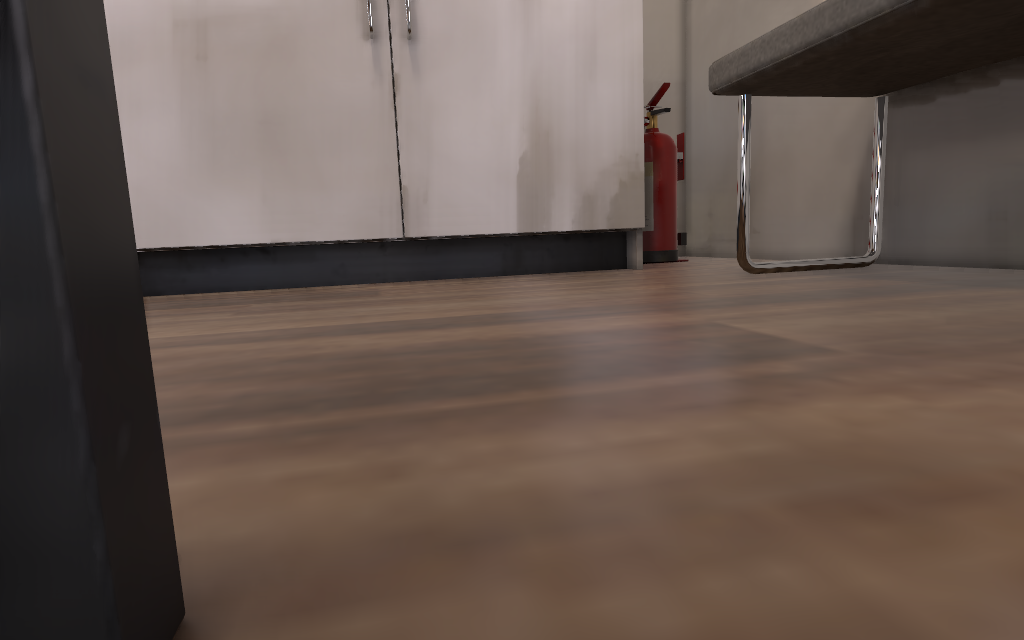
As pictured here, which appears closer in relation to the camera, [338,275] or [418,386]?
[418,386]

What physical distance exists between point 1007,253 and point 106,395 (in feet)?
4.436

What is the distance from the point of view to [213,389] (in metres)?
0.392

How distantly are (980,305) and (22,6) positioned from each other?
0.791 meters

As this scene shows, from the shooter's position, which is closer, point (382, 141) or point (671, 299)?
point (671, 299)

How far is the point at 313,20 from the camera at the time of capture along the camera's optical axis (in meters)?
1.213

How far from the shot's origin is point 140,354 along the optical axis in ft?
0.433

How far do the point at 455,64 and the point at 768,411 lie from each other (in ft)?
3.942

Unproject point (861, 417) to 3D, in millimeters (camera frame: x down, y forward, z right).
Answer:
(47, 279, 170)

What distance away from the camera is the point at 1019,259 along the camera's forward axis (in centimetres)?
101.9

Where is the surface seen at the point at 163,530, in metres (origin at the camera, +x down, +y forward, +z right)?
(0.050, 0.137, -0.084)

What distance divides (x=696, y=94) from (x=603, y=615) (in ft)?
6.957

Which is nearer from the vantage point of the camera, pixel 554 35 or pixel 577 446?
pixel 577 446

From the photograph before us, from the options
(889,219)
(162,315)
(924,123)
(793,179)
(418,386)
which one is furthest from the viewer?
(793,179)

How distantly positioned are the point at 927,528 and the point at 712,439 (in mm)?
91

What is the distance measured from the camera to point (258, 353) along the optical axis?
0.521 m

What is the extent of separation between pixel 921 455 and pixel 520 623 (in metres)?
0.187

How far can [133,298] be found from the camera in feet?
0.428

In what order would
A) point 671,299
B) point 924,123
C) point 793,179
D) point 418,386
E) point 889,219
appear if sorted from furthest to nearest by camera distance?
point 793,179
point 889,219
point 924,123
point 671,299
point 418,386

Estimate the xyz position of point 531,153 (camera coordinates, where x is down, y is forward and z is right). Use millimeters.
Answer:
(-393, 1353, 46)

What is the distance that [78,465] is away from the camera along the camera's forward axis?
0.349ft

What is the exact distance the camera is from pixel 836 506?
192 mm

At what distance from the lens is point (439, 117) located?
1296 millimetres
